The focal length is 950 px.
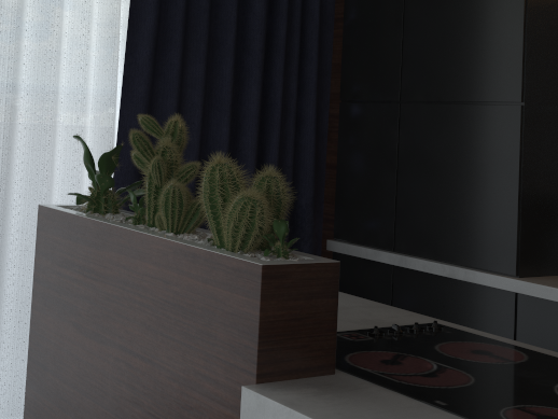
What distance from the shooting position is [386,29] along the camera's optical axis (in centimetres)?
365

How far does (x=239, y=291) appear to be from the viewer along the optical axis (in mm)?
1760

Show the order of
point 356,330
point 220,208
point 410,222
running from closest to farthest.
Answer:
point 220,208
point 356,330
point 410,222

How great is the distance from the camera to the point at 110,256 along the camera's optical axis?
218cm

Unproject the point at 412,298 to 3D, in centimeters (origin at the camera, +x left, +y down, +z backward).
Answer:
(-48, 32, -358)

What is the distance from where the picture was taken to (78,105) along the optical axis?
3.33 m

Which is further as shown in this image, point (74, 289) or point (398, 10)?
point (398, 10)

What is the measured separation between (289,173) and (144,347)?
1.87 m

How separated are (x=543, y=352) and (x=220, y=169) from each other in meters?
0.81

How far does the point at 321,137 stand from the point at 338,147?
0.33 feet

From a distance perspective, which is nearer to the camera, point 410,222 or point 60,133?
point 60,133

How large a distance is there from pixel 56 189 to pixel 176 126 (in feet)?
4.24

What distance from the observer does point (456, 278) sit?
11.0ft

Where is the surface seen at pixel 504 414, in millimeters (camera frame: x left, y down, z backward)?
(-362, 323, -1636)

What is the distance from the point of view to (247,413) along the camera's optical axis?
169 centimetres

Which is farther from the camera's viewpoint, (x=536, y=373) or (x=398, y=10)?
(x=398, y=10)

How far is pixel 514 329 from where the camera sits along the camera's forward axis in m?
3.21

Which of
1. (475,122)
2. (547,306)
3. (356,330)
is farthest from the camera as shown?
(475,122)

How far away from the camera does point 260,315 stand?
1710 mm

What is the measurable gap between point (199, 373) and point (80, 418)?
56cm

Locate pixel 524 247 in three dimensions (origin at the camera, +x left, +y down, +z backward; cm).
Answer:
(-79, 12, -320)

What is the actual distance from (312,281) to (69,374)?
2.78 ft

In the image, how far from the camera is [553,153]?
3253 millimetres
